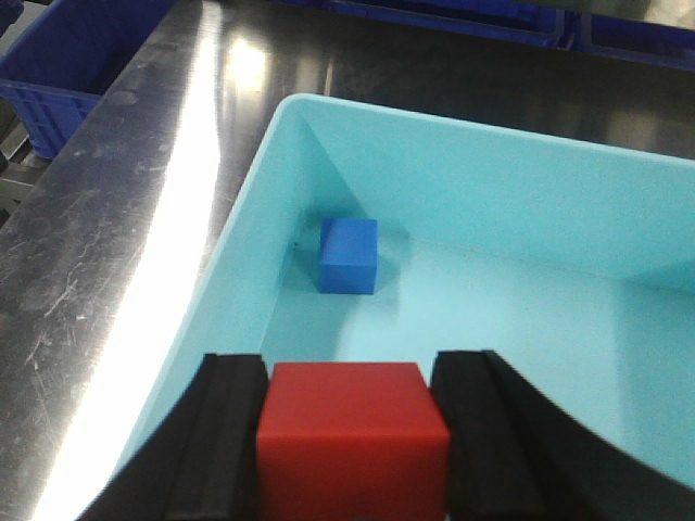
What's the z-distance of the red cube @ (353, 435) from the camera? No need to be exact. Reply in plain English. The depth at the red cube @ (353, 435) is 9 centimeters.
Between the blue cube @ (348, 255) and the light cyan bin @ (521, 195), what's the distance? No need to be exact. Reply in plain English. The distance from the blue cube @ (348, 255) to the light cyan bin @ (521, 195) is 11 centimeters.
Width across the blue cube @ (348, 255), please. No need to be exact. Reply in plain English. Measured across, the blue cube @ (348, 255) comes to 4 centimeters.
